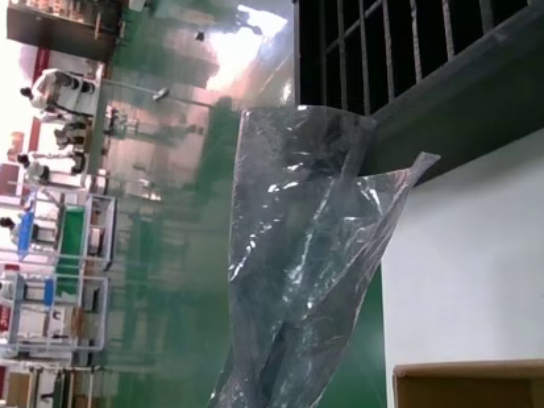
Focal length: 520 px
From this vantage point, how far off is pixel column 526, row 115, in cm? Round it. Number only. 49
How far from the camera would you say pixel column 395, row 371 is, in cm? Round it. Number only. 41
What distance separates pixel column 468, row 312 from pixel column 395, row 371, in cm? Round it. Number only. 18
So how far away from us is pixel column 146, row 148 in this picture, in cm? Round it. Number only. 570
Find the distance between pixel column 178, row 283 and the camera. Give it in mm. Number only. 4113
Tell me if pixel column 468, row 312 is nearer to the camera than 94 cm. Yep.
